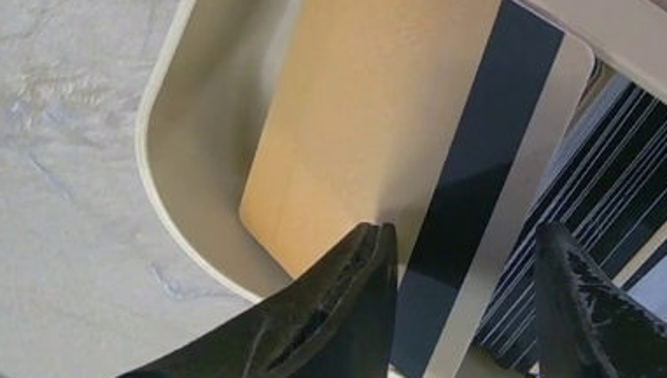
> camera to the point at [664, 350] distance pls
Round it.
Roughly 8 centimeters
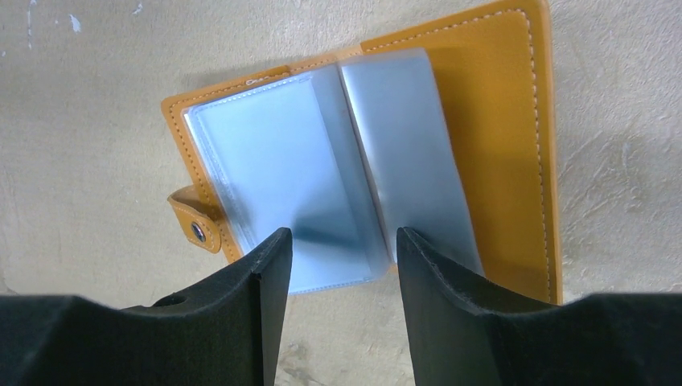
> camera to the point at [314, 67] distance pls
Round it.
Roughly 14 centimeters
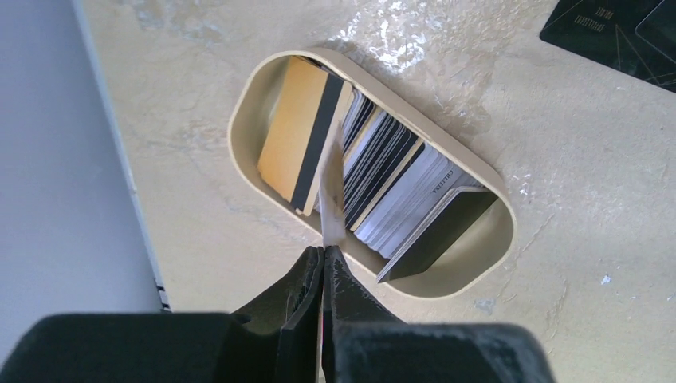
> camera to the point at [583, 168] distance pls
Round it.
Roughly 21 centimeters
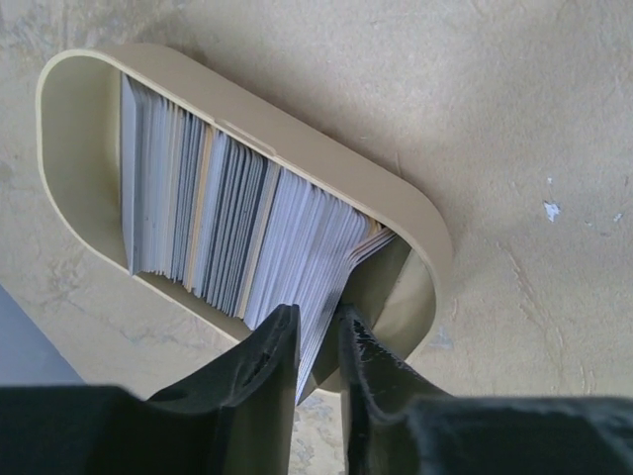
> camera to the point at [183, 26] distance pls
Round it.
Roughly 19 centimeters
